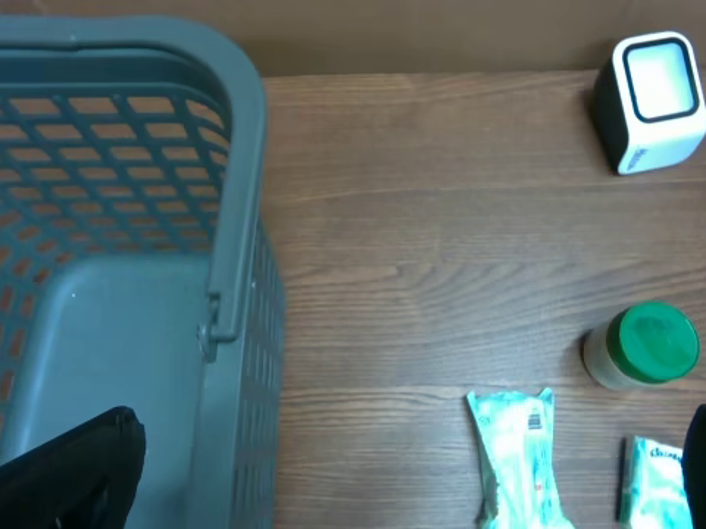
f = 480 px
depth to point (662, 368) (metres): 0.357
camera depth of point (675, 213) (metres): 0.488
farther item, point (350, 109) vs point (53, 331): point (350, 109)
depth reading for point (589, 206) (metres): 0.501
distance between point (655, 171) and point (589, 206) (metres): 0.094
